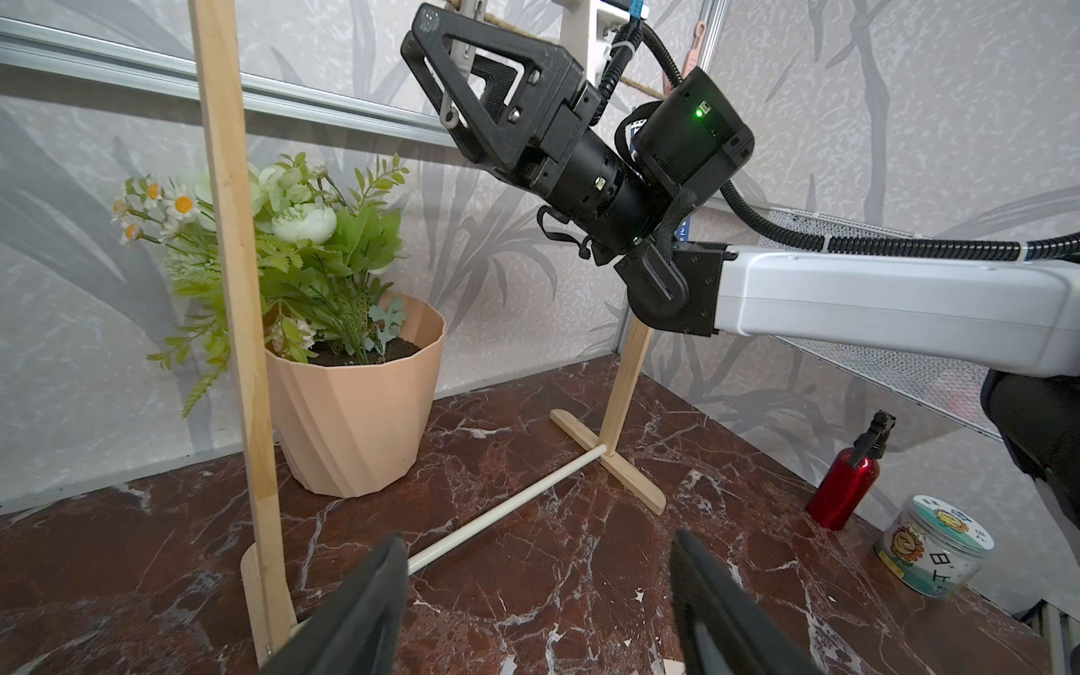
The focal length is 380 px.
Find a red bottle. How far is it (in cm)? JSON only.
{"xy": [849, 479], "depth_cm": 52.3}
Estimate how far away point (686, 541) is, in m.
0.087
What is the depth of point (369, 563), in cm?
8.1
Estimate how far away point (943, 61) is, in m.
0.515
